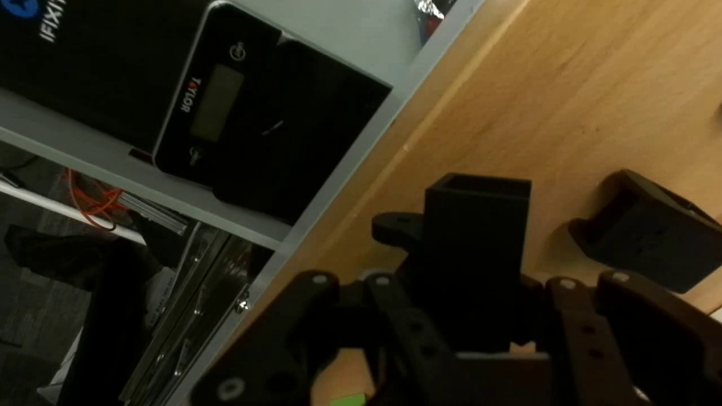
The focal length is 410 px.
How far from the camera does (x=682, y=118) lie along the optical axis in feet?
0.763

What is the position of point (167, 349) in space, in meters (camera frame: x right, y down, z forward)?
(-0.287, 0.212, 0.608)

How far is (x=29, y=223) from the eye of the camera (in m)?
1.335

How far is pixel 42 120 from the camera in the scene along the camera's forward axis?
1.053 feet

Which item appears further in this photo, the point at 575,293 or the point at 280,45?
the point at 280,45

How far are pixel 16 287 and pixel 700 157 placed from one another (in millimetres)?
1940

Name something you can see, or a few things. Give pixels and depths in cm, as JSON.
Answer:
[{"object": "black block", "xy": [476, 231], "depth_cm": 12.9}, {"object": "kitchen scale", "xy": [226, 107], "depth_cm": 32.4}]

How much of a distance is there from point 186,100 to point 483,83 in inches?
8.83

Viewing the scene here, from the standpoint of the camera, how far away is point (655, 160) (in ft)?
0.814

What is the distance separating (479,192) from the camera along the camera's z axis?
128 mm

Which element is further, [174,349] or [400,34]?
[174,349]

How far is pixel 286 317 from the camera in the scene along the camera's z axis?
106 mm

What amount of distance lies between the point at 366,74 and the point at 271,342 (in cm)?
27.2

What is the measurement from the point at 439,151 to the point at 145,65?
0.230 meters

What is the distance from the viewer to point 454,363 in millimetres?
84

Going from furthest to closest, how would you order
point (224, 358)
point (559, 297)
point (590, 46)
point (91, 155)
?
point (91, 155), point (590, 46), point (559, 297), point (224, 358)

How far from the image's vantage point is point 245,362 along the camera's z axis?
91 millimetres

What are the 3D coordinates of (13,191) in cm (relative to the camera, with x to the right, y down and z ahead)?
(-105.0, -4.2, 124.6)
